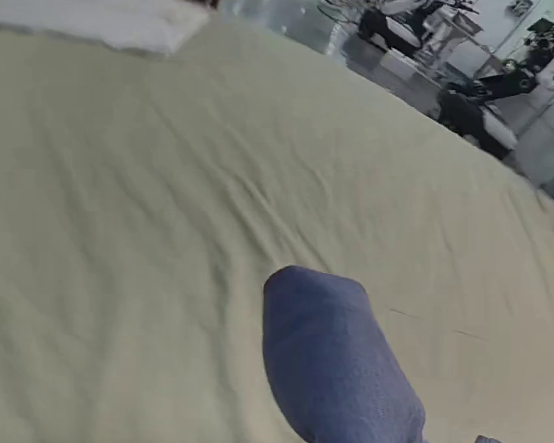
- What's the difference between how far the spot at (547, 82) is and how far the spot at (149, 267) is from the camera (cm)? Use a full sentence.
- Measured from the camera, the spot at (547, 82) sits behind the spot at (149, 267) by 174 centimeters.
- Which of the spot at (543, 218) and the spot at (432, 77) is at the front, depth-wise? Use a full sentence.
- Between the spot at (432, 77) and the spot at (543, 218), the nearer to the camera turns out to be the spot at (543, 218).
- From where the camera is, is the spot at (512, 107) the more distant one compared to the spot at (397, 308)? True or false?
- True
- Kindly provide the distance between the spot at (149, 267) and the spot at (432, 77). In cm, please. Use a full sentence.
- Between the spot at (149, 267) and the spot at (432, 77), the distance is 417 centimeters.
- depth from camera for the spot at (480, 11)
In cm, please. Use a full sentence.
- The spot at (480, 11) lies at roughly 448 centimeters from the camera.
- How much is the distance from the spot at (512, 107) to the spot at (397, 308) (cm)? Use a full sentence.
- Measured in 3D, the distance from the spot at (512, 107) to the spot at (397, 308) is 416 centimeters.
